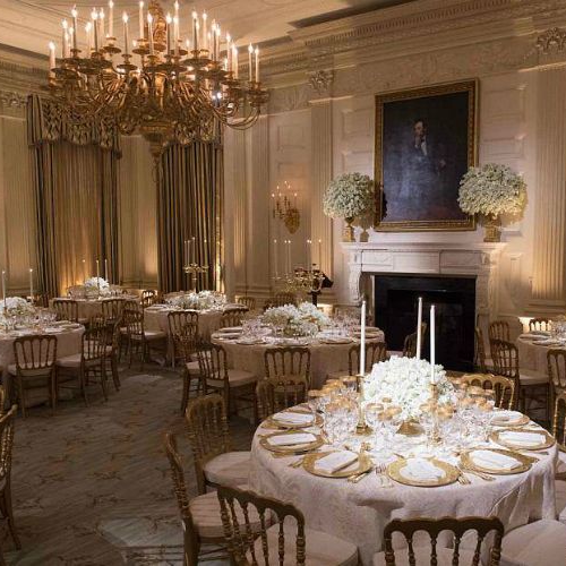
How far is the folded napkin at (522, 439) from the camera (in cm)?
326.0
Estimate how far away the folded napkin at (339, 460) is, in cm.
293.2
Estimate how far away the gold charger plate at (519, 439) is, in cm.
324.0
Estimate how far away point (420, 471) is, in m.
2.812
